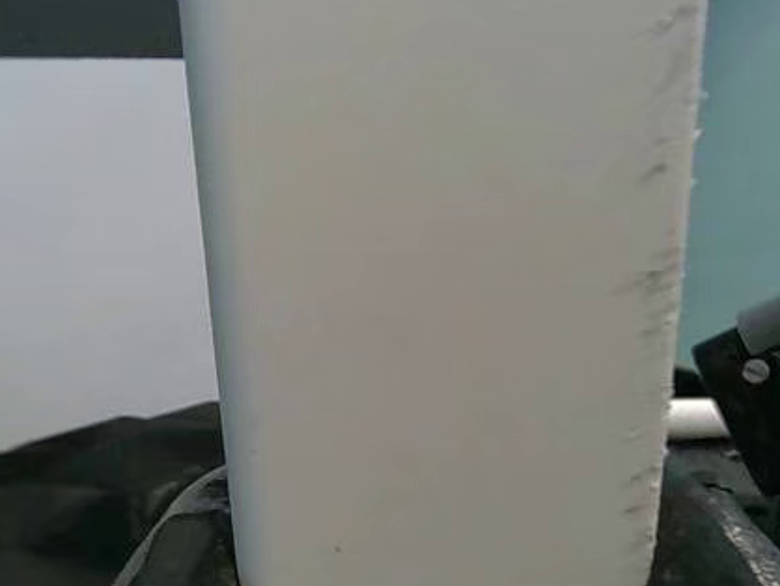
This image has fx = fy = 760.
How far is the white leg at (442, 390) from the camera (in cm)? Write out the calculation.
Actual span ≈ 3.8 cm
Opposite edges: (222, 390), (667, 390)
Apparent span = 667 − 222 = 445 px
Depth = focal length × actual span / apparent span = 760 × 3.8 / 445 = 6.5 cm
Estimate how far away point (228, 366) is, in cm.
6.7
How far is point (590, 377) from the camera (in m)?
0.065
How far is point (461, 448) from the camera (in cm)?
6.7
